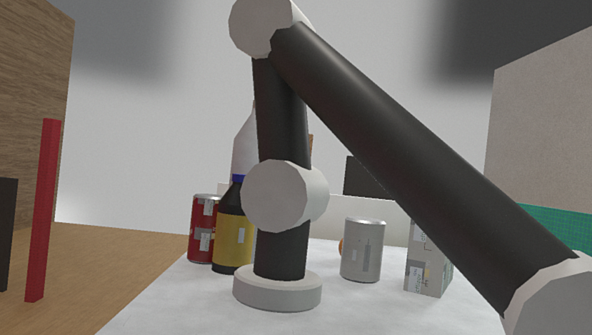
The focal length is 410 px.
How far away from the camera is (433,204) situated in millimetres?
355

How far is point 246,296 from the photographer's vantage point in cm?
54.5

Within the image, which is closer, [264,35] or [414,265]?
[264,35]

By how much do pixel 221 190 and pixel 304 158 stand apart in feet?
2.255

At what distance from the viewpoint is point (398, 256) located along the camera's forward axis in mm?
1015

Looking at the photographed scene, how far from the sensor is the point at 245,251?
2.283ft

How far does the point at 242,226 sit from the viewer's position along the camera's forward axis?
689mm

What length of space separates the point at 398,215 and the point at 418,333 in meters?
0.739

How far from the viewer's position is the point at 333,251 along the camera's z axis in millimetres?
989

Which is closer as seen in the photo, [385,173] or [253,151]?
[385,173]

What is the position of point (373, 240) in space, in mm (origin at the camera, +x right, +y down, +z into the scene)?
(136, 128, 722)

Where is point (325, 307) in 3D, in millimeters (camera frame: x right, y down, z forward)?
(41, 196, 576)

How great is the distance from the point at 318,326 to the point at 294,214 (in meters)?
0.140

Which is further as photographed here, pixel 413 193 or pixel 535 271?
pixel 413 193

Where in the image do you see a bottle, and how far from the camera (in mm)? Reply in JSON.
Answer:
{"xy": [232, 232], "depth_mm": 685}

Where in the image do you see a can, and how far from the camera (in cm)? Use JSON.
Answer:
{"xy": [362, 249], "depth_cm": 72.0}

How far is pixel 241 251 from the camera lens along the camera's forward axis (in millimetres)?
691

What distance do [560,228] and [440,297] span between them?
0.392 meters

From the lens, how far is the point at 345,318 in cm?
53.9
